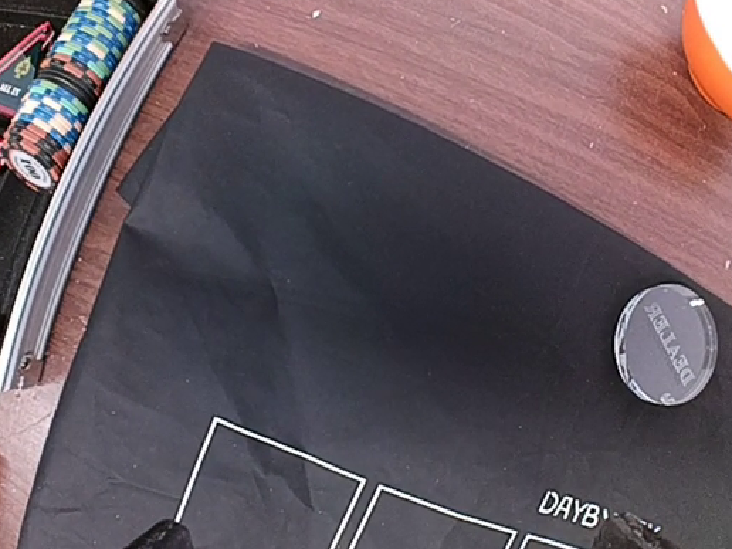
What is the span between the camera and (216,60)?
0.670 feet

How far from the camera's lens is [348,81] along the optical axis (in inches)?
8.85

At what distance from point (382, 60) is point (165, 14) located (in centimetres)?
11.1

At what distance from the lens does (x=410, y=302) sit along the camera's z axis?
206 millimetres

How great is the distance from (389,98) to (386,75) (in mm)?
13

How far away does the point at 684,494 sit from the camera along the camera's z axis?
0.198 metres

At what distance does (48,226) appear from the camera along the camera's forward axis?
0.586 ft

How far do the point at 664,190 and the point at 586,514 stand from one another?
6.84 inches

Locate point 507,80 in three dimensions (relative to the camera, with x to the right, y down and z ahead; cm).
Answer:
(7.2, -10.1, 22.8)

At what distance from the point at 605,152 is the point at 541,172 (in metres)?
0.041

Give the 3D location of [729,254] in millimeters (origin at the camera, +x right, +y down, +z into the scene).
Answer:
(207, -14, 220)

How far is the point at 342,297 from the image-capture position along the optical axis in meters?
0.204

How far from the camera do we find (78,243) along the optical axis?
0.685ft

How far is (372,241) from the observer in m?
0.207

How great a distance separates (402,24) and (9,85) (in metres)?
0.224

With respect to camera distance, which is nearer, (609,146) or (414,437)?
(414,437)

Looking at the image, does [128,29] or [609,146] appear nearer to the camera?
[128,29]

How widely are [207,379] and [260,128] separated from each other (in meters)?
0.112

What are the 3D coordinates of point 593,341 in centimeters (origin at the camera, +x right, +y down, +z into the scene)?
(10.7, 3.1, 20.8)

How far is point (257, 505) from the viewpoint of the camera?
0.626 feet
